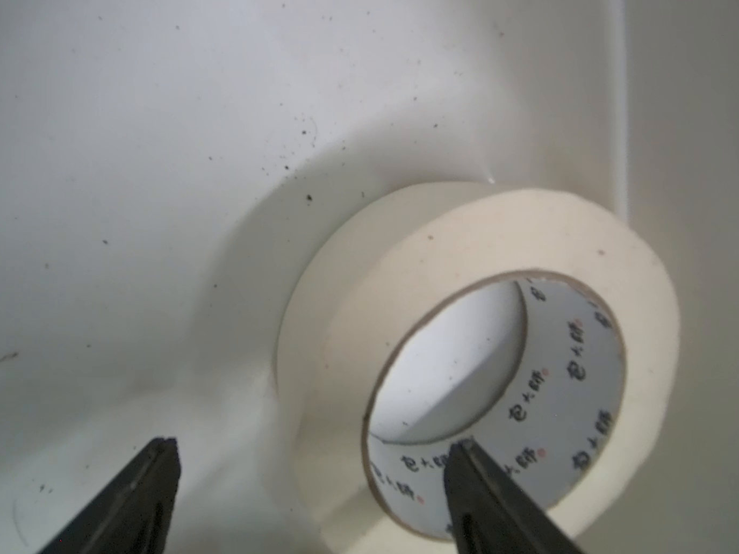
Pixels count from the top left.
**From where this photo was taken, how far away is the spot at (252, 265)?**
The z-distance from the camera to the spot at (252, 265) is 10.4cm.

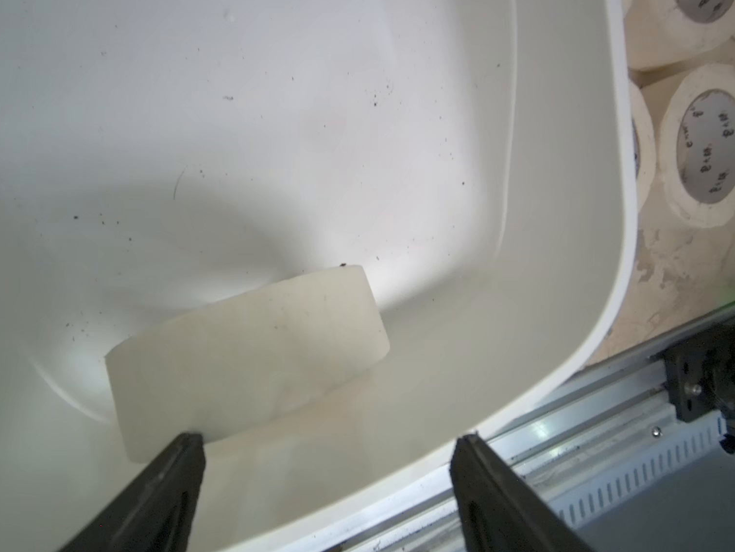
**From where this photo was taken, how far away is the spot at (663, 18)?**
The z-distance from the camera to the spot at (663, 18) is 24.4cm.

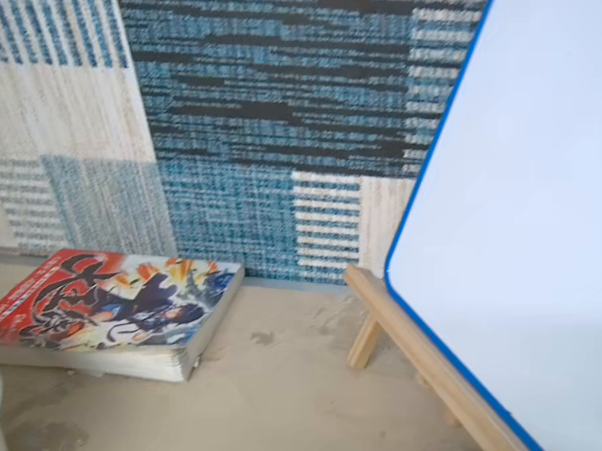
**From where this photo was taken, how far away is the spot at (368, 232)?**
The z-distance from the camera to the spot at (368, 232) is 47.8cm.

